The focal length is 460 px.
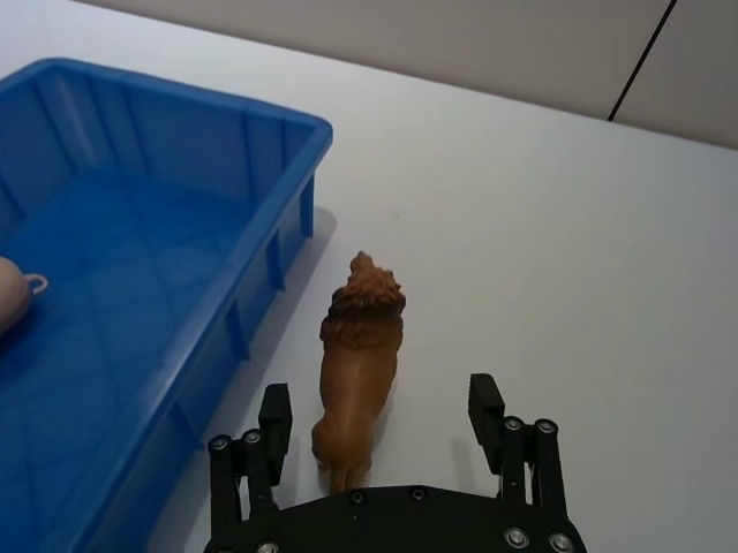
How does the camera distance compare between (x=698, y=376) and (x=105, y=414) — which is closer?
(x=105, y=414)

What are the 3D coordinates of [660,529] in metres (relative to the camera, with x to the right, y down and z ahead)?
(0.128, 0.111, 0.197)

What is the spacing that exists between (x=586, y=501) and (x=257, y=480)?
0.153m

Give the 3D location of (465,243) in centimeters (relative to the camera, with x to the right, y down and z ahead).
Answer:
(6.7, -2.3, 30.8)

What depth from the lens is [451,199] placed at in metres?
0.337

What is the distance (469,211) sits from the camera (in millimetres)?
331

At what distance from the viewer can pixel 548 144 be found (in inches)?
15.73

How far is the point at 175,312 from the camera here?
9.51 inches

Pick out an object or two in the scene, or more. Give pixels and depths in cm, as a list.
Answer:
- brown doll (358, 345): 18.0 cm

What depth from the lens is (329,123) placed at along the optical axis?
25.1cm

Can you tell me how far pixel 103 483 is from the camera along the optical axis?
0.121 m

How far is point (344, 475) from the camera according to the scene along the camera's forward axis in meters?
0.157

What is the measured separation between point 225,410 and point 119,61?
36.5 cm

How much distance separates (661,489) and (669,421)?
0.040m

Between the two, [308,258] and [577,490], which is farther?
[308,258]

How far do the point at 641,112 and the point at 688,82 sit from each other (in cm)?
4.2

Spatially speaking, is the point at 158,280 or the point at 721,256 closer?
the point at 158,280

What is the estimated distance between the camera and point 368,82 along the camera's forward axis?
438 mm
